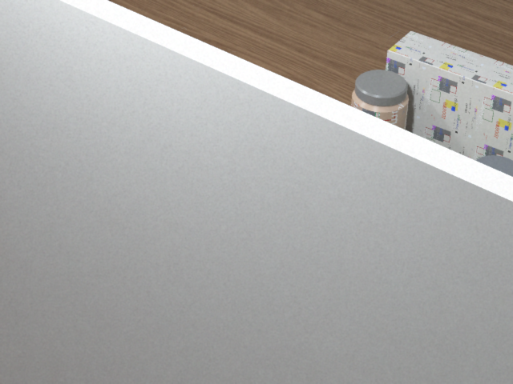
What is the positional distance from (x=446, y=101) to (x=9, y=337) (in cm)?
72.2

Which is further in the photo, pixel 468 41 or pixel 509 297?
pixel 468 41

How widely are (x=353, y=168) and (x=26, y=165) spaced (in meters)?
0.31

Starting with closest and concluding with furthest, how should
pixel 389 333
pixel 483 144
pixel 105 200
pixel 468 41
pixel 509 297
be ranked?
1. pixel 509 297
2. pixel 389 333
3. pixel 105 200
4. pixel 483 144
5. pixel 468 41

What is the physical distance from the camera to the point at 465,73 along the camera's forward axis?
1736mm

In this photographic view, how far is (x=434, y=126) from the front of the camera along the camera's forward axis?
1.79 m

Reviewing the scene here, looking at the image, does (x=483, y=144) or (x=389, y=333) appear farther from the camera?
(x=483, y=144)

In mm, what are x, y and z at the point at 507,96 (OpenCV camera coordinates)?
(289, -110, 1708)

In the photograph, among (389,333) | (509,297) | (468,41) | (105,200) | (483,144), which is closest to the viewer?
(509,297)

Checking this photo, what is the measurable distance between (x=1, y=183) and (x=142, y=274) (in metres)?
0.14

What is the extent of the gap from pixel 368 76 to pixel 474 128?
13.9 cm

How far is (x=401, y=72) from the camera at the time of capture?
177.8 cm

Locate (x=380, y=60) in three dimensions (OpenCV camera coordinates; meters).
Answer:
(0.170, -0.181, 2.044)

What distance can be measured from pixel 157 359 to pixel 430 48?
788mm

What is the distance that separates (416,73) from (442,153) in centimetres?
92.3

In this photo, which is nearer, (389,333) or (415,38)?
(389,333)

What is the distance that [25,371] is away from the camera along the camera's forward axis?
123.7 cm

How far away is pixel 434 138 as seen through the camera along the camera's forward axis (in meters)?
1.80

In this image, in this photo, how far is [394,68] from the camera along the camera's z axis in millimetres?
1781

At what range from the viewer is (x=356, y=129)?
87.1cm

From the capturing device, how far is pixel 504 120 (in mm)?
1727

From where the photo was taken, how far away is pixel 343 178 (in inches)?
35.18

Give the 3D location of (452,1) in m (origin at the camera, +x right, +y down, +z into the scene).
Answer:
(0.288, -0.281, 2.187)
